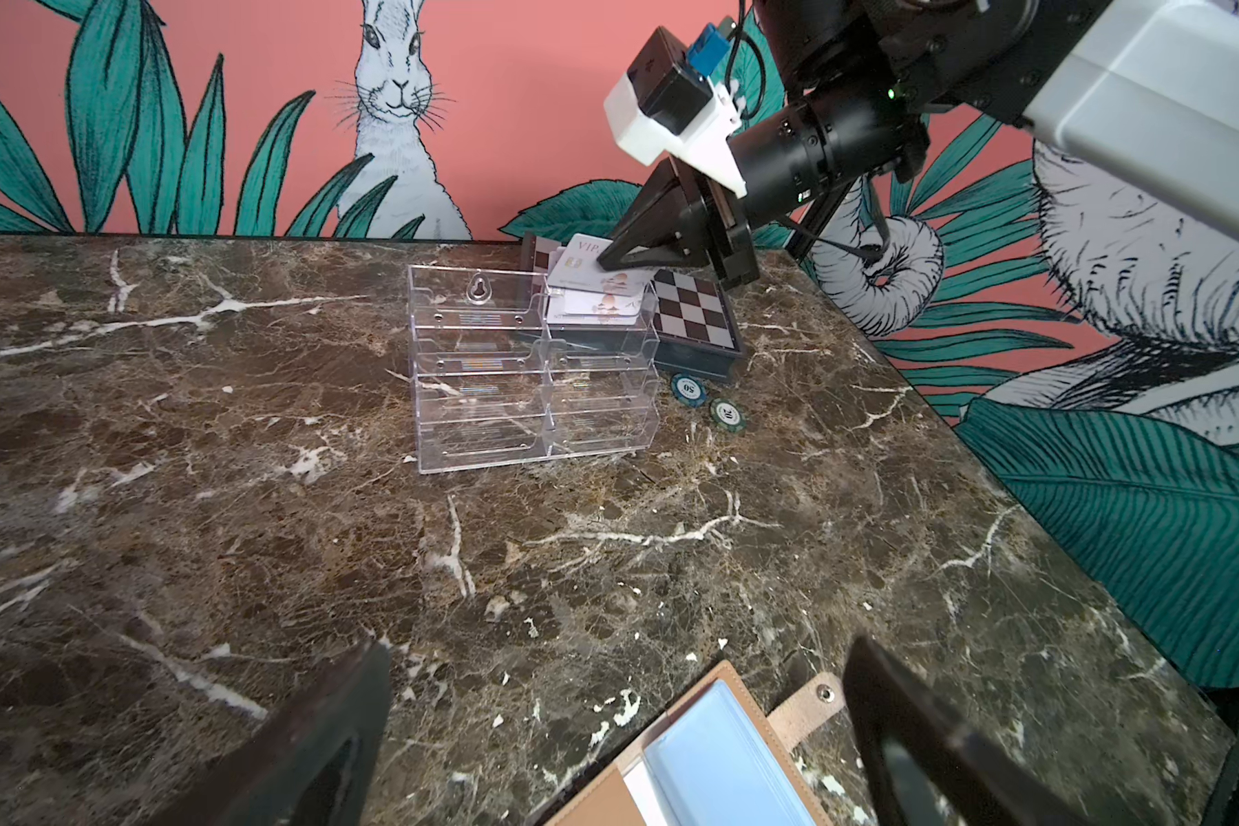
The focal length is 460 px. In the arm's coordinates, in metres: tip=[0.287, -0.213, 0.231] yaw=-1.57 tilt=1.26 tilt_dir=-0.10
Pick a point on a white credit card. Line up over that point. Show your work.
White credit card: pixel (577, 273)
Going straight down, the gripper lands at: (482, 802)
Gap right in the picture ≈ 0.008 m
Gap up in the picture ≈ 0.304 m
Picture right, in the arm's axes = (cos(yaw), sin(yaw)) = (cos(-1.57), sin(-1.57)) = (0.001, -1.000)
Picture up, in the arm's axes = (-sin(yaw), cos(yaw)) = (1.000, 0.001)
Move = gap right × picture right + gap up × picture up = 0.008 × (0.001, -1.000) + 0.304 × (1.000, 0.001) = (0.304, -0.008) m
Target = tip + move = (0.287, -0.213) + (0.304, -0.008) = (0.591, -0.221) m
Length of the move = √(0.304² + (-0.008)²) = 0.304 m
Lined up before moving (within 0.02 m)? 0.304 ≥ 0.02, so no
